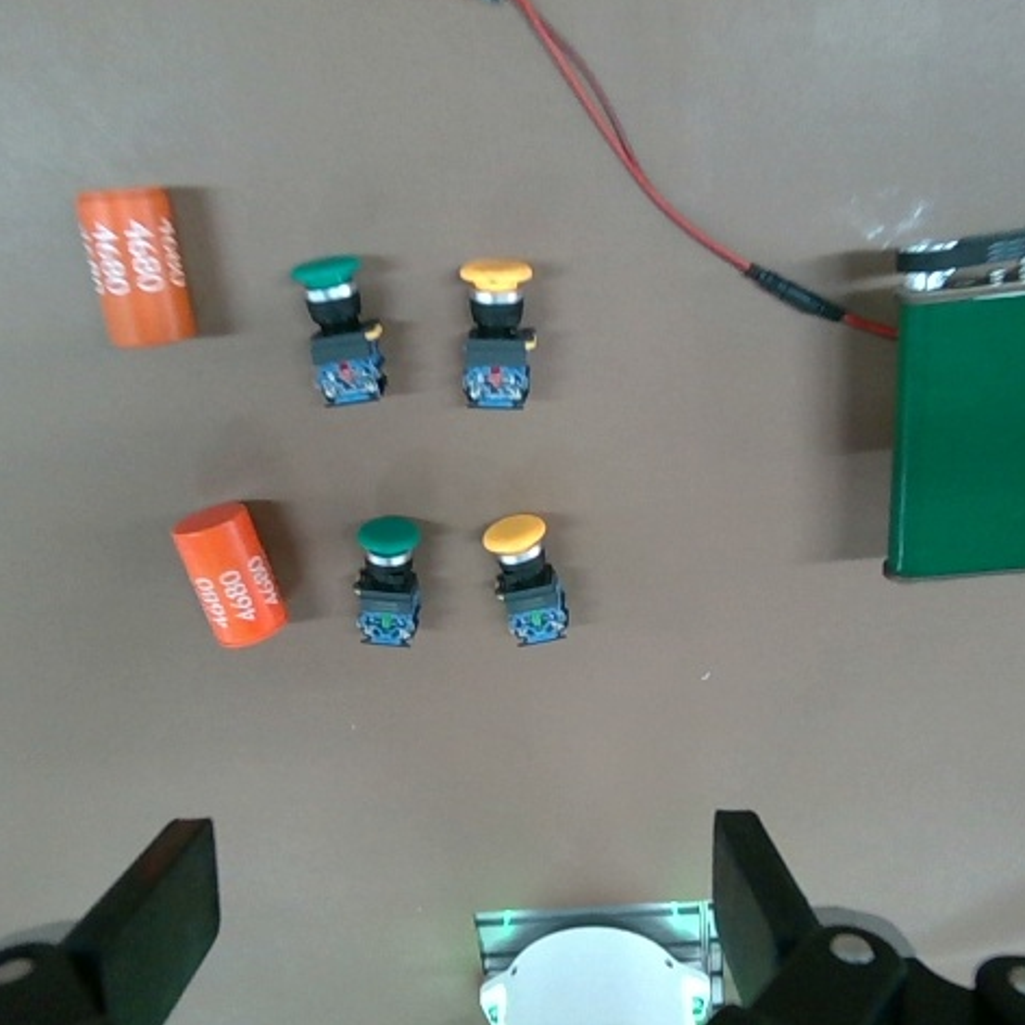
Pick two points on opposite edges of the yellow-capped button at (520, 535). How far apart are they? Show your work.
Real size: about 3.6 cm
Edge pixels: (485, 535), (543, 535)
Apparent size = 543 - 485 = 58 px
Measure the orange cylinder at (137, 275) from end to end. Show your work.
Real size: about 7.9 cm
Edge pixels: (120, 189), (152, 344)
Apparent size = sqrt((152 - 120)^2 + (344 - 189)^2) = 158 px
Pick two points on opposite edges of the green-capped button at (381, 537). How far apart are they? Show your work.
Real size: about 3.7 cm
Edge pixels: (359, 537), (420, 537)
Apparent size = 420 - 359 = 61 px
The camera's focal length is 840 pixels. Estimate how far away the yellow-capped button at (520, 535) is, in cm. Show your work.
Distance from the camera = focal length * real size / apparent size = 840 * 3.6 / 58 = 52.1 cm
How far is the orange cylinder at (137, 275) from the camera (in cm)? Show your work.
Distance from the camera = focal length * real size / apparent size = 840 * 7.9 / 158 = 42.0 cm
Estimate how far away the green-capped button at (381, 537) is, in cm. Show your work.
Distance from the camera = focal length * real size / apparent size = 840 * 3.7 / 61 = 51.0 cm
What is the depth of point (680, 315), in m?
0.478
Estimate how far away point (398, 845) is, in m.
0.642
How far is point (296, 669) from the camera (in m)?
0.583
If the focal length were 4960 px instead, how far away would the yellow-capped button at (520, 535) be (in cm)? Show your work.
Distance from the camera = focal length * real size / apparent size = 4960 * 3.6 / 58 = 307.9 cm
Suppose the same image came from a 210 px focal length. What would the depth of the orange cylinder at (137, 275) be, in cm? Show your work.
Distance from the camera = focal length * real size / apparent size = 210 * 7.9 / 158 = 10.5 cm
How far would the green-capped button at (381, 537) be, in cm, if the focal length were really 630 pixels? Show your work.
Distance from the camera = focal length * real size / apparent size = 630 * 3.7 / 61 = 38.2 cm
